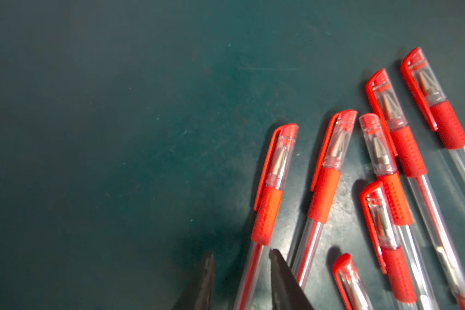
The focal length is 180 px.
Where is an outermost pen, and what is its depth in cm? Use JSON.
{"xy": [354, 296], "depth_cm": 10.3}
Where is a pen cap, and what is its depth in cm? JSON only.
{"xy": [382, 158], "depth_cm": 10.9}
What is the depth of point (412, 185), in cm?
11.6
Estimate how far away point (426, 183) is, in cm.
11.2
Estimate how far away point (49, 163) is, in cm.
9.9
